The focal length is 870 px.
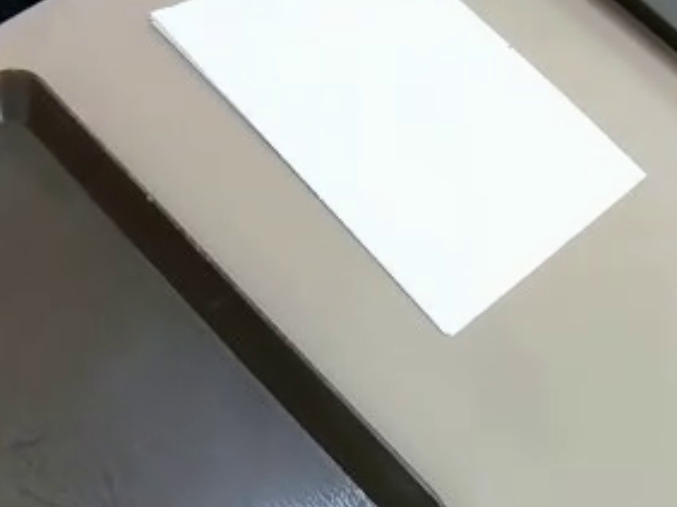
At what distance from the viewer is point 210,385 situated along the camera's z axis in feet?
1.489

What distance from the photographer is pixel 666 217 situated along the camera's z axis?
586 mm

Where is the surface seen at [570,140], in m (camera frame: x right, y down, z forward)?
(0.163, -0.083, 0.601)

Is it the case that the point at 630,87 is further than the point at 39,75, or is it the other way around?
the point at 630,87

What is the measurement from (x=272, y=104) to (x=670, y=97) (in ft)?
1.040

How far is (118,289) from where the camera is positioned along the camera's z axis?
47.2 centimetres

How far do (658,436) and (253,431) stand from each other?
24.7cm

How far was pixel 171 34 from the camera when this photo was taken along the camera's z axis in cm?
57.9

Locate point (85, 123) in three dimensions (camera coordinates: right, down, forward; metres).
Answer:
(-0.149, -0.079, 0.498)

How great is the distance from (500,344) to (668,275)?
14.4cm

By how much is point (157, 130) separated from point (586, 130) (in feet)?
0.988

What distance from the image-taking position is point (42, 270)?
0.469 meters

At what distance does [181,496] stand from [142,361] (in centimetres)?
7.6

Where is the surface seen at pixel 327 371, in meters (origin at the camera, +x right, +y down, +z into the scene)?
(-0.006, 0.065, 0.477)

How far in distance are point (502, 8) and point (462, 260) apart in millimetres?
241

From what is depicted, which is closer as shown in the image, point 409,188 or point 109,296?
point 109,296

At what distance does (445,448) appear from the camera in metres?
0.468

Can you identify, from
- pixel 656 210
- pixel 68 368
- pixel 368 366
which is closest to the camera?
pixel 68 368

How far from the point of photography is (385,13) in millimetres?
628

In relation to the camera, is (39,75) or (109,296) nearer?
(109,296)

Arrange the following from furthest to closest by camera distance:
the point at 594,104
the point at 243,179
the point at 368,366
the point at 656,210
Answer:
1. the point at 594,104
2. the point at 656,210
3. the point at 243,179
4. the point at 368,366

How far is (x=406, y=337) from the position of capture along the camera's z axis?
0.498m

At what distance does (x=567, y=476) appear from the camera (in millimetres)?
474
